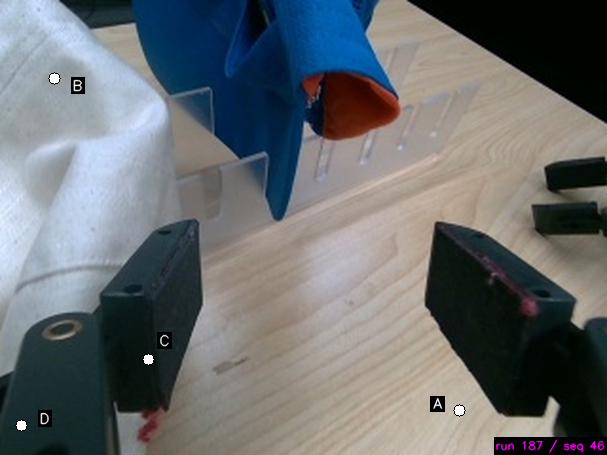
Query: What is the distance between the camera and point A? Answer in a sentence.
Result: The estimated depth of point A from the camera is 22.1 cm.
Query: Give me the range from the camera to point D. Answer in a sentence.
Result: In camera coordinates, point D has a depth of 4.6 cm.
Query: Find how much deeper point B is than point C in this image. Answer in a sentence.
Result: Seen from the camera, point B lies further off than point C by about 6.5 cm.
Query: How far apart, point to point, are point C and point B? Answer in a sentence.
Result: The Euclidean distance from point C to point B measures 11.4 cm.
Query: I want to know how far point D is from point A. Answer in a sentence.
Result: The actual distance between point D and point A is close to 22.2 cm.
